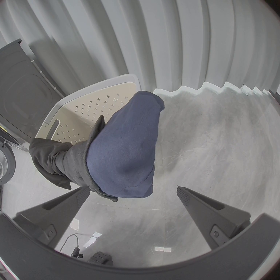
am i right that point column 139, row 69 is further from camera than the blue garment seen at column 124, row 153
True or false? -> true
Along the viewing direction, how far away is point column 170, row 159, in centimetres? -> around 45.0 cm
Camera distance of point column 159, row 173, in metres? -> around 0.425 m
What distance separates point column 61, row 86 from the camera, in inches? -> around 20.1 in
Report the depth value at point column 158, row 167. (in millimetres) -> around 440 mm
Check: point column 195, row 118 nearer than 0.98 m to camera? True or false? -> true
